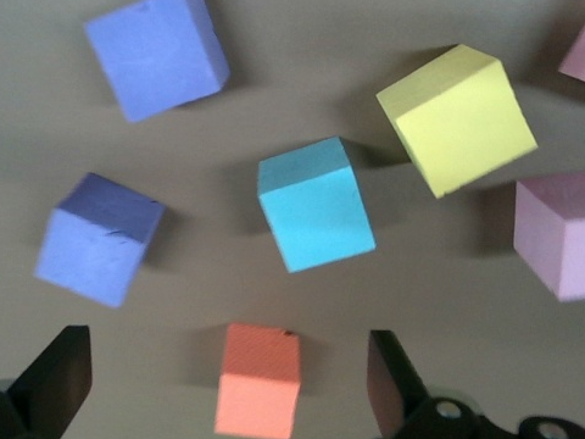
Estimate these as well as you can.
### If the photo is revealed on screen with an upward wipe, which of the pink block near x=579, y=235 or the yellow block near x=455, y=115 shows up first?
Options: the pink block | the yellow block
the pink block

### From the wrist camera's view, which side of the yellow block near x=455, y=115 faces away from the gripper: right or left?
Options: left | right
right

### If the light blue block near x=308, y=188 were exchanged with the pink block near x=579, y=235, would the light blue block near x=308, y=188 have to travel rightward in the camera's view?
Options: no | yes
yes

### From the camera's view, which way should the gripper move to reach the yellow block near x=455, y=115: right or left?
Options: left | right
right

### Suppose a caption reads 'the pink block near x=579, y=235 appears on the right side of the light blue block near x=308, y=188'. Is the caption correct?
Options: yes | no
yes

### Ranked by vertical place in the image, with rank 1 nearest the top edge, which of the yellow block near x=455, y=115 or the light blue block near x=308, y=188 has the higher-numbered rank?
Options: the yellow block | the light blue block
the light blue block

